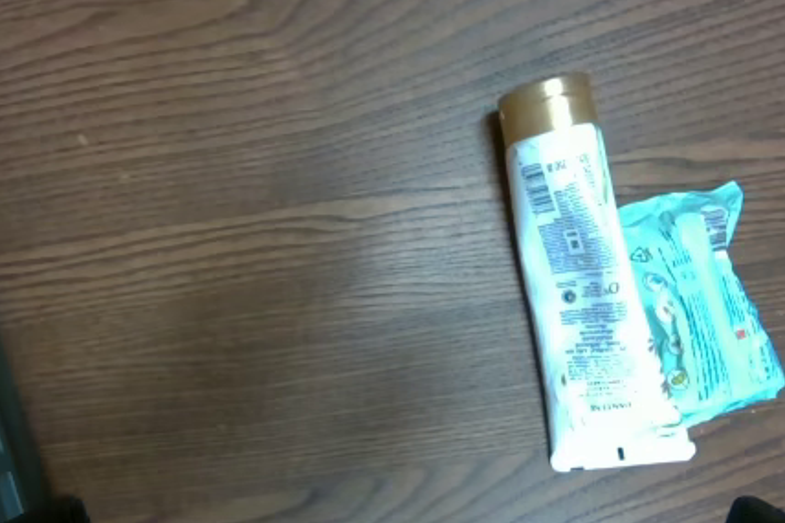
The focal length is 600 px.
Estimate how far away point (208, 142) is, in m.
0.333
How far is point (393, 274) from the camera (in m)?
0.341
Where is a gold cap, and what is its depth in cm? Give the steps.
Location: (549, 105)
Opposite edges: (501, 120), (591, 93)
Span in pixels = sqrt((591 - 501)^2 + (120 - 93)^2) = 94 px
Real span ≈ 4.6 cm
Depth = focal length * real span / span in pixels = 600 * 4.6 / 94 = 29.4 cm
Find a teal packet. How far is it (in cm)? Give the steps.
Location: (712, 344)
Opposite edges: (677, 193), (733, 409)
Span in pixels = sqrt((733 - 677)^2 + (409 - 193)^2) = 223 px
Real span ≈ 12.3 cm
Depth = focal length * real span / span in pixels = 600 * 12.3 / 223 = 33.1 cm
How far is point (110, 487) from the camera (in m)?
0.347
